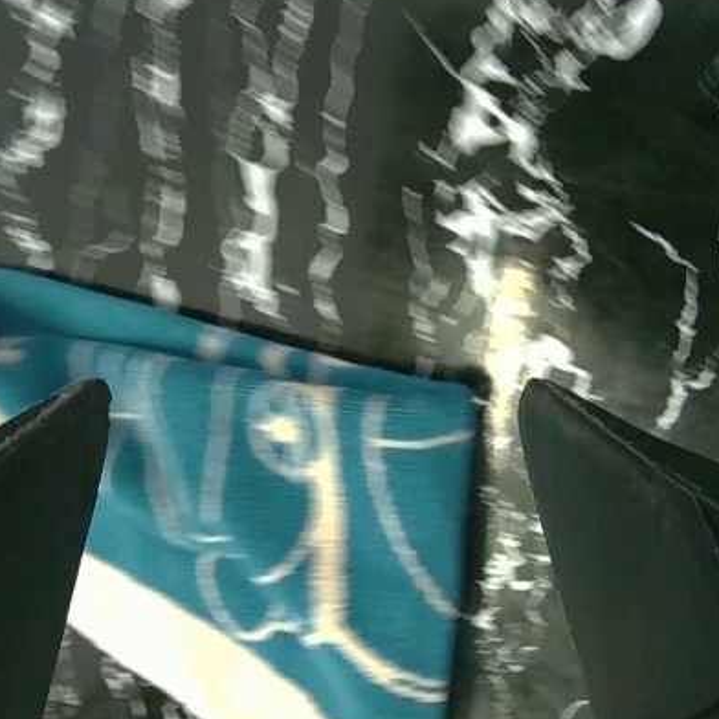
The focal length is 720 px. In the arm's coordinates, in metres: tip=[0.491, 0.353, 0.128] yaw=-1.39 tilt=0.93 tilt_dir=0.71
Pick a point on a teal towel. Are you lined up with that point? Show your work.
Teal towel: pixel (283, 503)
Going straight down, the gripper lands at: (511, 328)
Offset right in the image ≈ -0.073 m
Offset up in the image ≈ -0.066 m
Image right, in the arm's axes = (cos(yaw), sin(yaw)) = (cos(-1.39), sin(-1.39)) = (0.180, -0.984)
Image up, in the arm's axes = (-sin(yaw), cos(yaw)) = (0.984, 0.180)
Move = offset right × image right + offset up × image up = -0.073 × (0.180, -0.984) + (-0.066) × (0.984, 0.180) = (-0.078, 0.060) m
Goal = tip + move = (0.491, 0.353) + (-0.078, 0.060) = (0.413, 0.413) m
Length of the move = √((-0.078)² + 0.060²) = 0.098 m
Lined up (within 0.02 m)? 0.098 ≥ 0.02, so no
